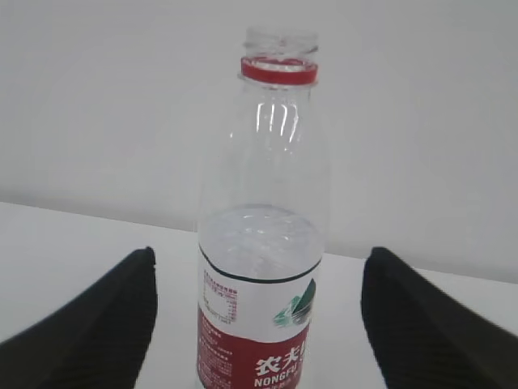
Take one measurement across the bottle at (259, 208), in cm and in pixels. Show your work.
Physical size ~ 13.3 cm
Endpoints: (200, 206), (328, 212)
Size in the image = sqrt((328 - 200)**2 + (212 - 206)**2) = 128 px
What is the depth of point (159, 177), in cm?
41.1
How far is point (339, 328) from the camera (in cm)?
31.2
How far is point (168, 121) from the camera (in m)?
0.381
